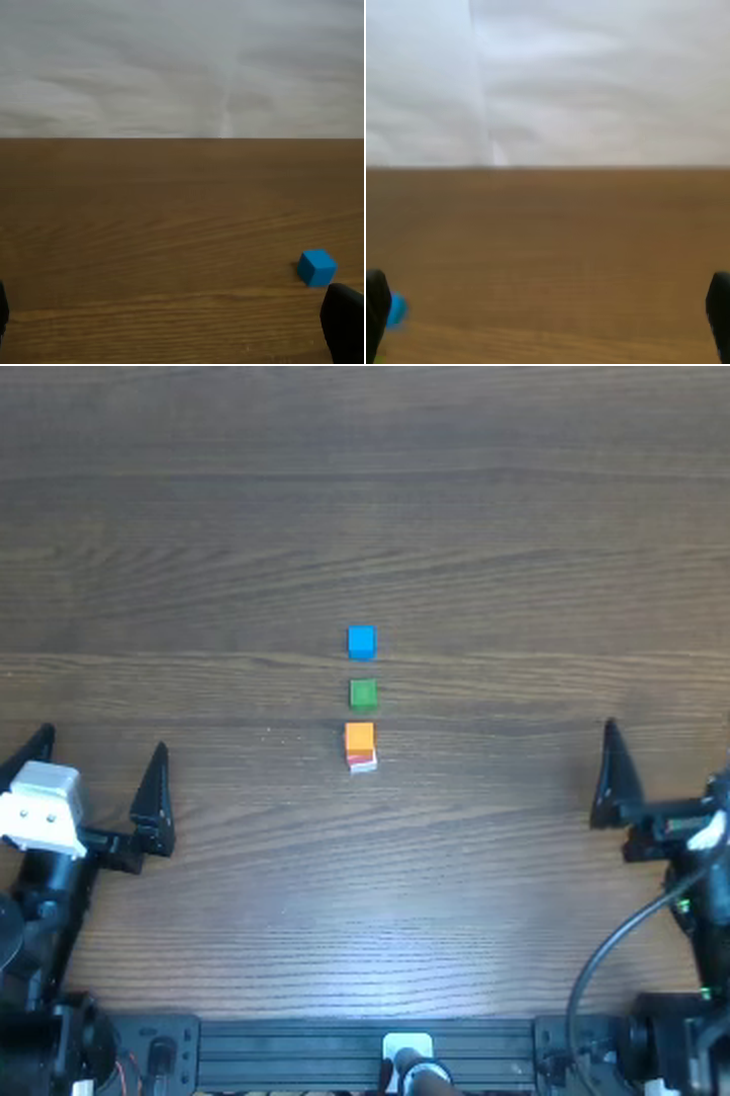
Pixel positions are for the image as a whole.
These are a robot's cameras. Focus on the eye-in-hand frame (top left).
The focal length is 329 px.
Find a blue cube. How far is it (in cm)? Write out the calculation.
Pixel: (317, 267)
Endpoints: (317, 249), (317, 286)
Size in the image = 286 − 249 = 37 px
Actual size ≈ 3.9 cm
Distance from the camera = focal length × actual size ÷ size in the image = 329 × 3.9 ÷ 37 = 34.7 cm
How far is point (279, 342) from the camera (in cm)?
28.6
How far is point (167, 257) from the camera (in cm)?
36.9
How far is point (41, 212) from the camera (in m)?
0.421
